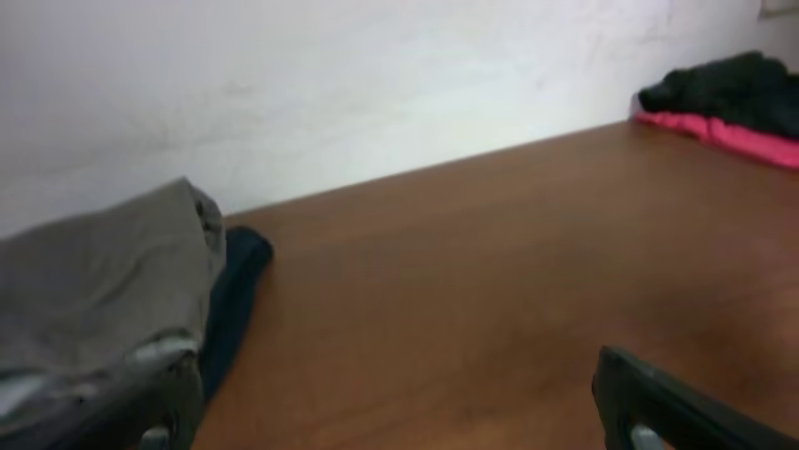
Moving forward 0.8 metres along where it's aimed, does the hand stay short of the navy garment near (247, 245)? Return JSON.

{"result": false}

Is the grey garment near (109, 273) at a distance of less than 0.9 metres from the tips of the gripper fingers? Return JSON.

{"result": true}

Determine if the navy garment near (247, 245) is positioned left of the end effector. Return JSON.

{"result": true}

